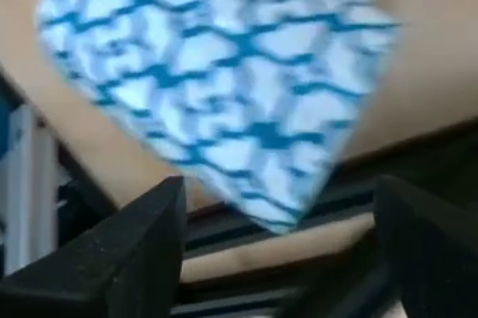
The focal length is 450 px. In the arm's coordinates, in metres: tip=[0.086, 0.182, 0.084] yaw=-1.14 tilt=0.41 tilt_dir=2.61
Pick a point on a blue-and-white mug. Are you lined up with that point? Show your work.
Blue-and-white mug: at (218, 91)
Where the gripper would land: (305, 144)
Gap right in the picture ≈ -0.028 m
Gap up in the picture ≈ 0.009 m
Picture right, in the arm's axes = (cos(yaw), sin(yaw)) = (cos(-1.14), sin(-1.14)) = (0.418, -0.909)
Picture up, in the arm's axes = (-sin(yaw), cos(yaw)) = (0.909, 0.418)
Move = gap right · picture right + gap up · picture up = -0.028 · (0.418, -0.909) + 0.009 · (0.909, 0.418) = (-0.004, 0.029) m
New position = tip + move = (0.086, 0.182) + (-0.004, 0.029) = (0.082, 0.211) m
Distance to move = √((-0.004)² + 0.029²) = 0.029 m
Lined up (within 0.02 m)? 0.029 ≥ 0.02, so no
